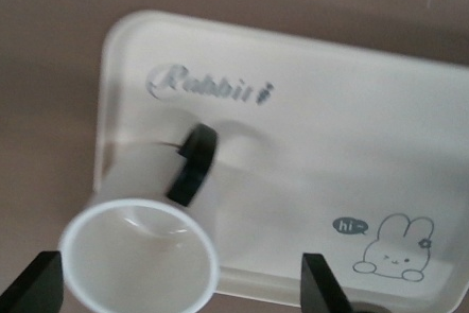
Question: Check whether the tray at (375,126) lies right of the TCP.
[A] Yes
[B] No
Answer: [A] Yes

Question: Check whether the cup lies right of the TCP.
[A] No
[B] Yes
Answer: [A] No

Question: how far in front of the tool tip is the cup, along the approach
[A] 134 mm
[B] 282 mm
Answer: [A] 134 mm

Question: Estimate how much forward motion is left before the fingertips draw even with the tray.
[A] 340 mm
[B] 213 mm
[C] 133 mm
Answer: [C] 133 mm

Question: If I want the jaws centered on the tray vertically in the wrist view, how far up or down do I go?
[A] 46 mm down
[B] 46 mm up
Answer: [B] 46 mm up

